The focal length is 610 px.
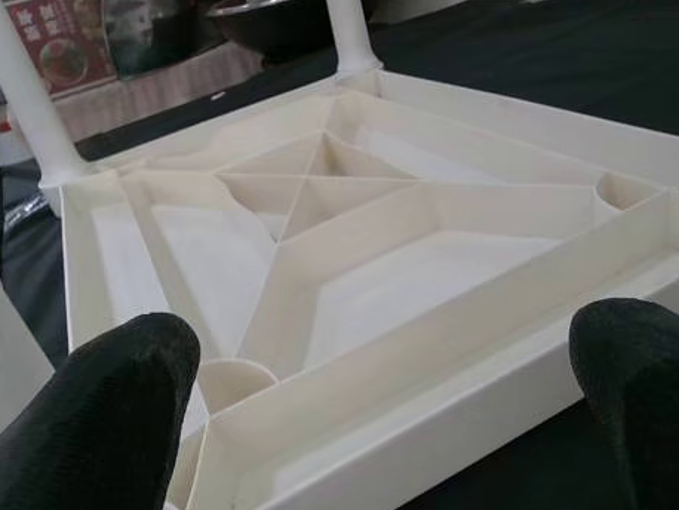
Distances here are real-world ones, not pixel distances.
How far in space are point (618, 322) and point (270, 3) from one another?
3.104 ft

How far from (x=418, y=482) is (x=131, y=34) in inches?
44.93

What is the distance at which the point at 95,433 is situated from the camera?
2.74 inches

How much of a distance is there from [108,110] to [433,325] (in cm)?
109.5

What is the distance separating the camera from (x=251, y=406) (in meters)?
0.195

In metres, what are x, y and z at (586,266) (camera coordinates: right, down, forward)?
(0.090, 0.004, 0.221)

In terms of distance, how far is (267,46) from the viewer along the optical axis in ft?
3.323

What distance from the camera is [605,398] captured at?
0.089 m

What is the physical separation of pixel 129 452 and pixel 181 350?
0.88 inches

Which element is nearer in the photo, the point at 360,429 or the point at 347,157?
the point at 360,429

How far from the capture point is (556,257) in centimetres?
21.5

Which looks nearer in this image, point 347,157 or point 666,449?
point 666,449

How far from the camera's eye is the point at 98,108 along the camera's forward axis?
1146mm

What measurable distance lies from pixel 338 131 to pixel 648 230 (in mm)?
332

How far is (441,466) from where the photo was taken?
7.16 inches

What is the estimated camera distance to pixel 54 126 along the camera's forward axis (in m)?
0.539

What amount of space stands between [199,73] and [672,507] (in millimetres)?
1228

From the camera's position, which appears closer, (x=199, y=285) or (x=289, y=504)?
(x=289, y=504)

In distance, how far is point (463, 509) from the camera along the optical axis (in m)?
0.187

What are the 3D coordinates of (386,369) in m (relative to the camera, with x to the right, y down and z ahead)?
(0.016, 0.040, 0.208)

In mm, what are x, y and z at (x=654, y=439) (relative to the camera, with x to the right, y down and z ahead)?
(41, 24, 78)

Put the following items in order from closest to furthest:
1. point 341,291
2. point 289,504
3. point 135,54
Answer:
point 289,504 < point 341,291 < point 135,54

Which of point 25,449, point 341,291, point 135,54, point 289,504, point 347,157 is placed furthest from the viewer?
point 135,54
